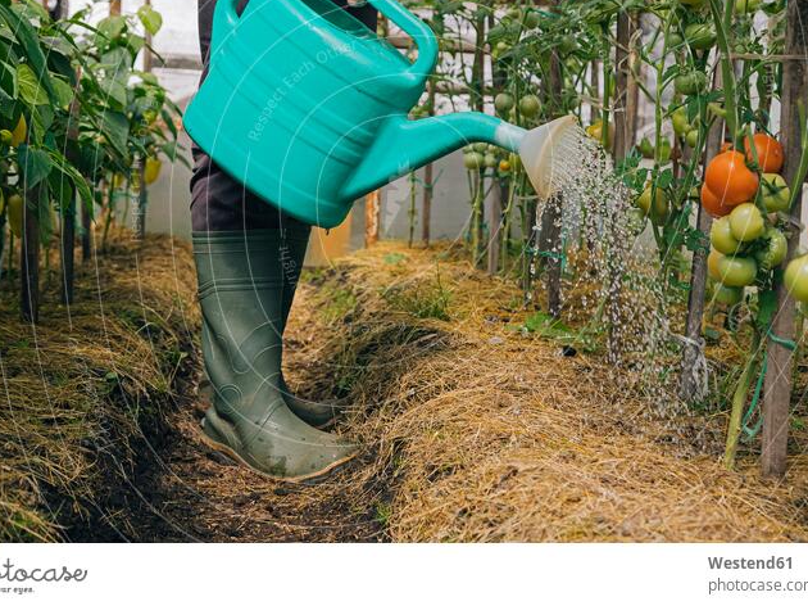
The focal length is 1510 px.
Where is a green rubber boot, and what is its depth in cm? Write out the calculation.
Location: (254, 358)
Edges: (226, 233), (282, 479)
Size in pixels = √((282 − 226)² + (479 − 233)²) = 252 px
Actual size ≈ 40.4 cm
Distance from the camera = focal length × actual size / size in pixels = 1510 × 40.4 / 252 = 242.1 cm
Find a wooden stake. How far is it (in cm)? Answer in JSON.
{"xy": [791, 148], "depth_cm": 204.6}
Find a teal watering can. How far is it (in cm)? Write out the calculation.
Location: (326, 98)
Edges: (210, 51), (549, 182)
Size in pixels = √((549 − 210)² + (182 − 51)²) = 363 px
Actual size ≈ 52.0 cm
Distance from the camera = focal length × actual size / size in pixels = 1510 × 52.0 / 363 = 216.3 cm
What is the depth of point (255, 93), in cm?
216.8
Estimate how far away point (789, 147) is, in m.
2.05
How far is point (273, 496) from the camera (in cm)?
234.7
